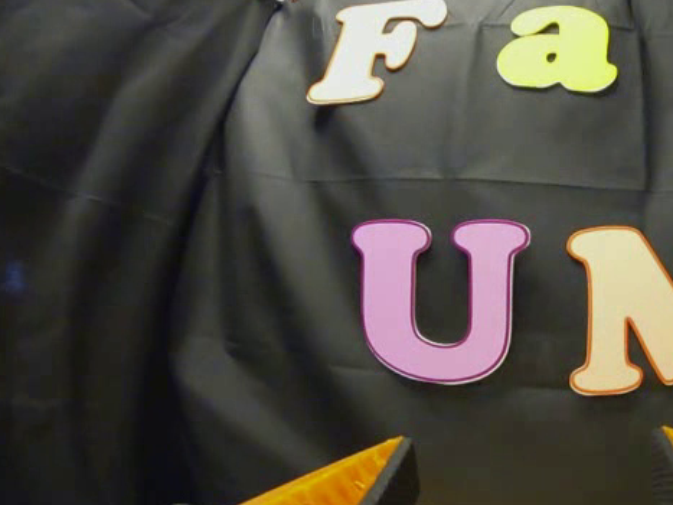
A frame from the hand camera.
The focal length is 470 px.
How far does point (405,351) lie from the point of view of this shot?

I'd estimate 76.6cm.

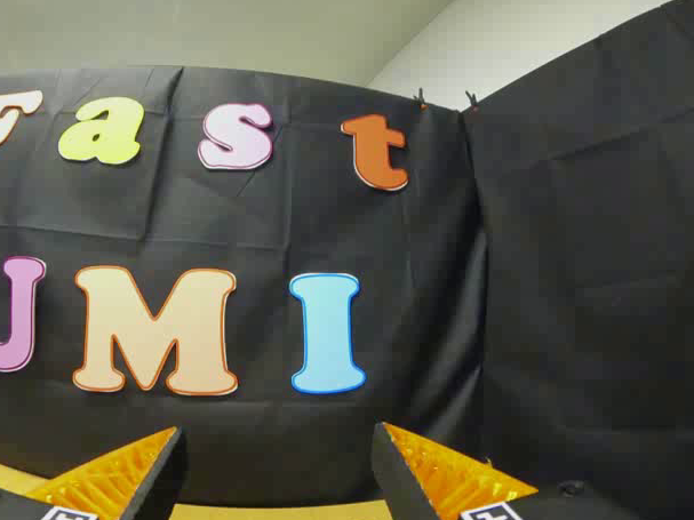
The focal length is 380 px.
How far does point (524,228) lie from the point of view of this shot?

I'd estimate 97.9cm.

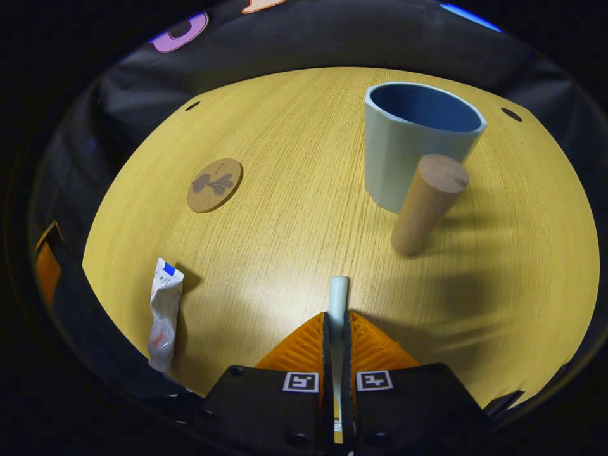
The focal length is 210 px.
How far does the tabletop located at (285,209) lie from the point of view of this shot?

I'd estimate 19.7cm.

